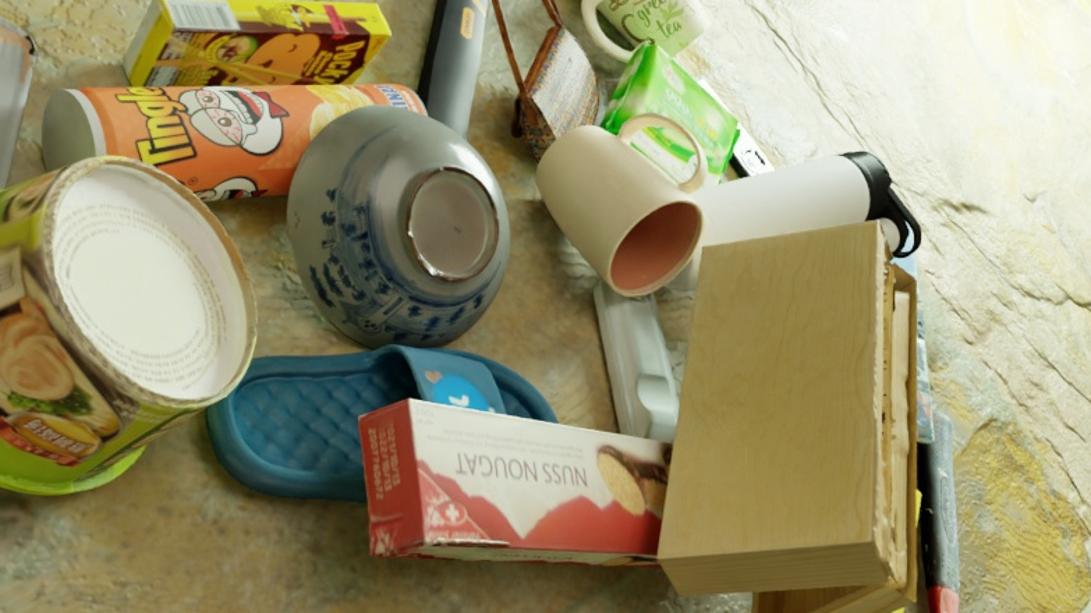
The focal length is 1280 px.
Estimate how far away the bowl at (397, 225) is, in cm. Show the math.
Edge pixels: (397, 107), (397, 344)
Physical size parallel to the image plane ≈ 13.8 cm
Apparent size = 344 - 107 = 237 px
Distance from the camera = focal length · physical size / apparent size = 1280 · 13.8 / 237 = 74.5 cm
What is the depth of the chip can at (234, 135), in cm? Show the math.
Edge pixels: (42, 118), (424, 113)
Physical size parallel to the image plane ≈ 21.8 cm
Apparent size = √((424 - 42)² + (118 - 113)²) = 382 px
Distance from the camera = focal length · physical size / apparent size = 1280 · 21.8 / 382 = 73.0 cm
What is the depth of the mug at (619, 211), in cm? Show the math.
Edge pixels: (553, 142), (681, 270)
Physical size parallel to the image plane ≈ 12.4 cm
Apparent size = √((681 - 553)² + (270 - 142)²) = 181 px
Distance from the camera = focal length · physical size / apparent size = 1280 · 12.4 / 181 = 87.7 cm
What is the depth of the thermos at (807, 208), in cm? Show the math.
Edge pixels: (695, 197), (906, 205)
Physical size parallel to the image plane ≈ 16.1 cm
Apparent size = √((906 - 695)² + (205 - 197)²) = 211 px
Distance from the camera = focal length · physical size / apparent size = 1280 · 16.1 / 211 = 97.7 cm
